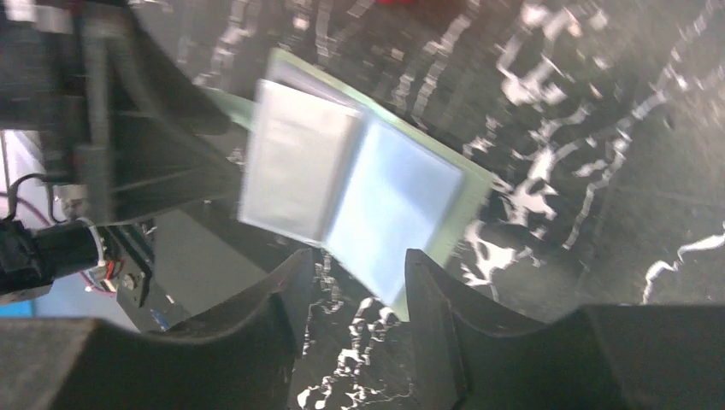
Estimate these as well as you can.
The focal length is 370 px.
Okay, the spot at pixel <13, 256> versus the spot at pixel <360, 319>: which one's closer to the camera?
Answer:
spot at pixel <360, 319>
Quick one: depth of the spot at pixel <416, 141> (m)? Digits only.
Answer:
0.189
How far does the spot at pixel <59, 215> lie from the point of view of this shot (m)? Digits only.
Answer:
0.501
